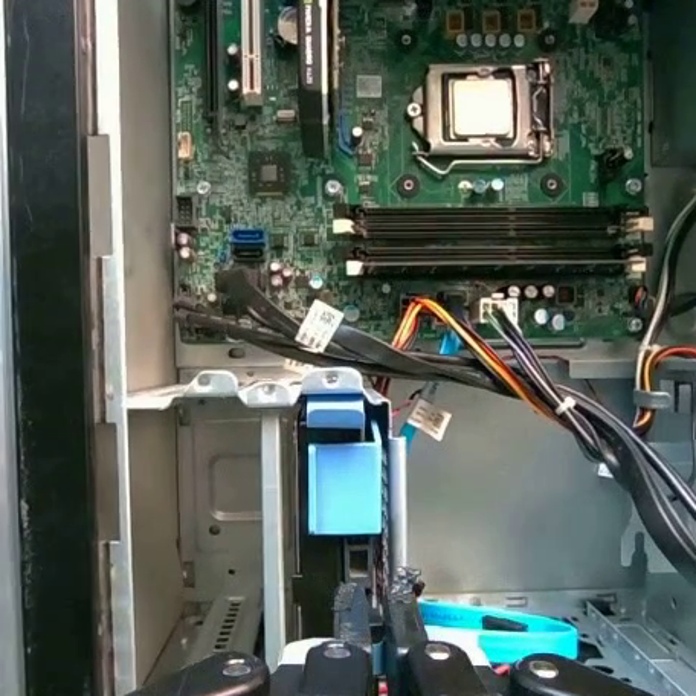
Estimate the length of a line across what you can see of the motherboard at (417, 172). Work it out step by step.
True size ≈ 24.4 cm
Opposite edges: (174, 172), (644, 172)
Size in the image = 644 − 174 = 470 px
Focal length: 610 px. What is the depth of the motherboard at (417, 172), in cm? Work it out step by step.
Distance = focal length × true size / size in the image = 610 × 24.4 / 470 = 31.7 cm
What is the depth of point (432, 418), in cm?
27.4
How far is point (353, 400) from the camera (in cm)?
17.2
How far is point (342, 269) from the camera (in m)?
0.31
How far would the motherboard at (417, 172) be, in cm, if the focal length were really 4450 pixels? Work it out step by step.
Distance = focal length × true size / size in the image = 4450 × 24.4 / 470 = 231.0 cm
